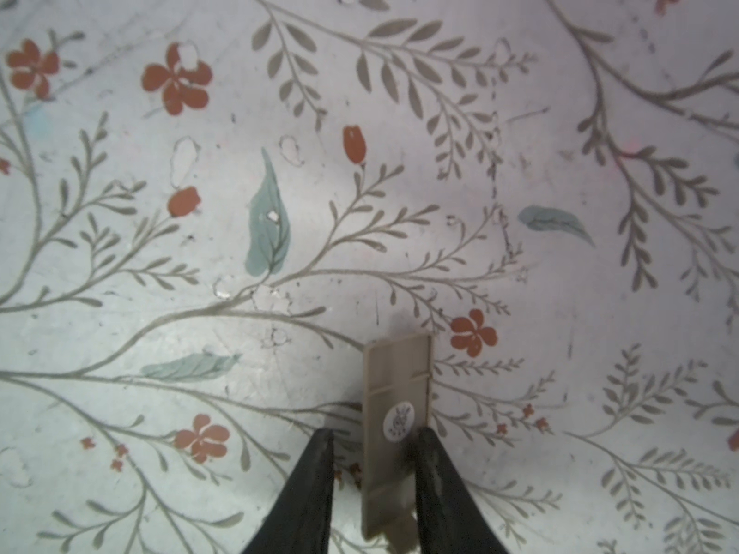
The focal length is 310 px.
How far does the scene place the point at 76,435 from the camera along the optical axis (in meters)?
0.10

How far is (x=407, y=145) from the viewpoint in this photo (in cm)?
8.6

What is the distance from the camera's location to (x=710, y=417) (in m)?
0.10

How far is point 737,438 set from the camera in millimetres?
105

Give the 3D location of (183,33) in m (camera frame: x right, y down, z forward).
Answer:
(-0.048, -0.059, 0.079)

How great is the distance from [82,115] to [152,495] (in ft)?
0.35

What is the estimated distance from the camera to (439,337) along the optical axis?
9.5cm

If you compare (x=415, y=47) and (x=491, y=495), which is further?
(x=491, y=495)

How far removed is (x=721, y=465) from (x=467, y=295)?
10.8 centimetres

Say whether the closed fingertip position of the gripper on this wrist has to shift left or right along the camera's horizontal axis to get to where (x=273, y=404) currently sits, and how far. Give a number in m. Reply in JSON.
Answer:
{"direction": "left", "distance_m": 0.030}

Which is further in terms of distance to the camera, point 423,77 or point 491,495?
point 491,495

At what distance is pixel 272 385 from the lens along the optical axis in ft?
0.31

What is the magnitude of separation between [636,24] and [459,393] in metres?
0.11

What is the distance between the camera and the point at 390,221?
3.50 inches

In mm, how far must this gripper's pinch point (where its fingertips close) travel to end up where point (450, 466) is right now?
27

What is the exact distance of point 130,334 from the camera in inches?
3.60

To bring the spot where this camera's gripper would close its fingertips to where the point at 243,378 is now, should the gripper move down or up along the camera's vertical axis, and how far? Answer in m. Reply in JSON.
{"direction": "up", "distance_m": 0.020}

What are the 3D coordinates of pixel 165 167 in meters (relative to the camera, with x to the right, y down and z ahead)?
(-0.055, -0.028, 0.084)

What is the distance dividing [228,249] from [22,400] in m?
0.07

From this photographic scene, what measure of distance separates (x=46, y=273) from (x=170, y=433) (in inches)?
2.16

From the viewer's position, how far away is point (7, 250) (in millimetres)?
87

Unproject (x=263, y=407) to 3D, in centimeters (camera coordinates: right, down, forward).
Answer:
(-3.2, 3.7, 9.7)

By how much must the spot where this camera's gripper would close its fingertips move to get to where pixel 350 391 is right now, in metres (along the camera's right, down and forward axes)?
(-0.006, -0.015, 0.001)

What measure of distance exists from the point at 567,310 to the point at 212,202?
0.11 m
